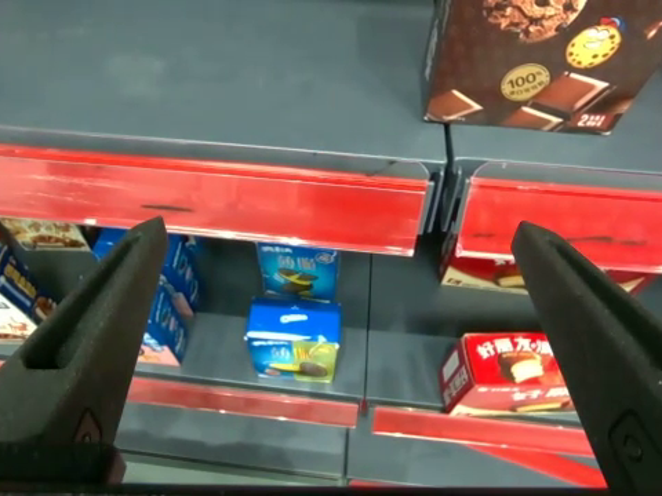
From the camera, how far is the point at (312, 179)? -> The point at (312, 179) sits about 20.4 centimeters away.
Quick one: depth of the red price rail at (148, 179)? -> Maybe 20.8 centimeters.
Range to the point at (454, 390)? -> It's roughly 49.6 centimeters from the lens.
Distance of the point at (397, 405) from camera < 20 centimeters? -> Nope
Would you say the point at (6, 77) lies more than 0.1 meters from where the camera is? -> Yep
